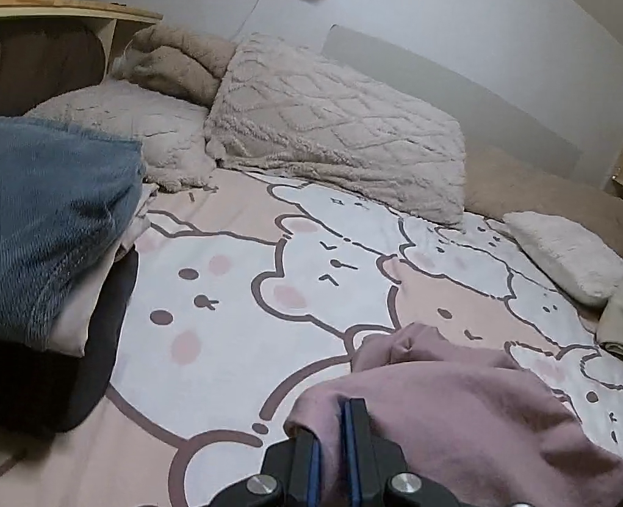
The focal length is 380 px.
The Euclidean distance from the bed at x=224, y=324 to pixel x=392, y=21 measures 116 cm.
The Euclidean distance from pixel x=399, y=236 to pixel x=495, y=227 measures 47 cm.
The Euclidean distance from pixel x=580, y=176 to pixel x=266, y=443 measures 174 cm.
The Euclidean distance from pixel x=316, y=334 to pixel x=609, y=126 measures 172 cm.
